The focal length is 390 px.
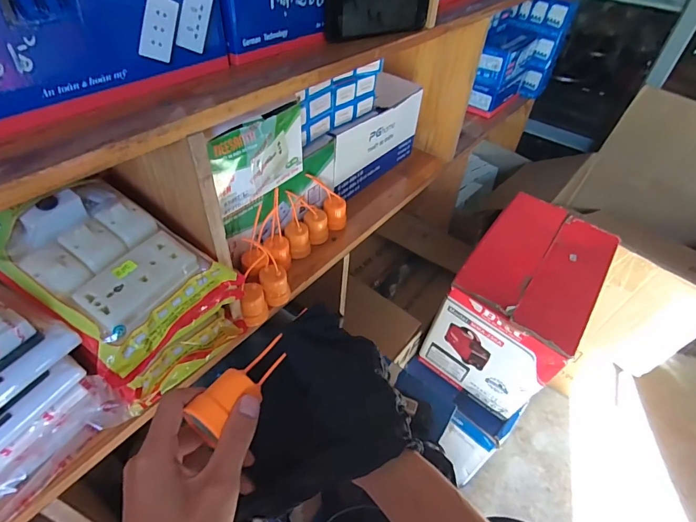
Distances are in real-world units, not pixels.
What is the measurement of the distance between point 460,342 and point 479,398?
15.6 cm

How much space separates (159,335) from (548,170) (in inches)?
51.65

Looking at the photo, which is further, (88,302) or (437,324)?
(437,324)

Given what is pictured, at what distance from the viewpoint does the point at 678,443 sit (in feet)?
3.798

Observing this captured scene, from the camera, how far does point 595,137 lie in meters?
1.285

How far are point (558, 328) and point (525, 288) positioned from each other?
0.333 ft

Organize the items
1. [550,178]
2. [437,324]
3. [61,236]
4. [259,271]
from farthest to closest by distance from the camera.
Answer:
[550,178], [437,324], [259,271], [61,236]

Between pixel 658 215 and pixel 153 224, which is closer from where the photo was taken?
pixel 153 224

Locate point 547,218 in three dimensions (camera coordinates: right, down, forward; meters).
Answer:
(0.450, -0.097, 0.890)

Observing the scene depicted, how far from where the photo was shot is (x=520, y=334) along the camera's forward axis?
679 mm

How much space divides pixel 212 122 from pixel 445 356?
0.694 metres

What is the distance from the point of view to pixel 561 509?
3.318 feet

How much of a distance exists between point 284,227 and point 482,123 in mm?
716

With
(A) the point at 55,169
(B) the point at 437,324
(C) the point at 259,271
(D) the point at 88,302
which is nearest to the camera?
(A) the point at 55,169

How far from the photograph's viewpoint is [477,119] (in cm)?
106.0

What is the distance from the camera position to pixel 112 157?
11.32 inches

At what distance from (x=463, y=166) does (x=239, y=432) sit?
0.879 meters

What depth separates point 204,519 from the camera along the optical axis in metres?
0.249

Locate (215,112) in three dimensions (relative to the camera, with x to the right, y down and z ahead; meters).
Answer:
(-0.115, -0.128, 0.342)

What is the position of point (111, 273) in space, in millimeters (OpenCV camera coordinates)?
(-217, 12, 362)

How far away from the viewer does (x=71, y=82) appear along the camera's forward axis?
0.974 feet

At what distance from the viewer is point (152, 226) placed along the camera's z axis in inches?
16.38

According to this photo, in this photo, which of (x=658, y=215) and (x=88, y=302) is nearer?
(x=88, y=302)
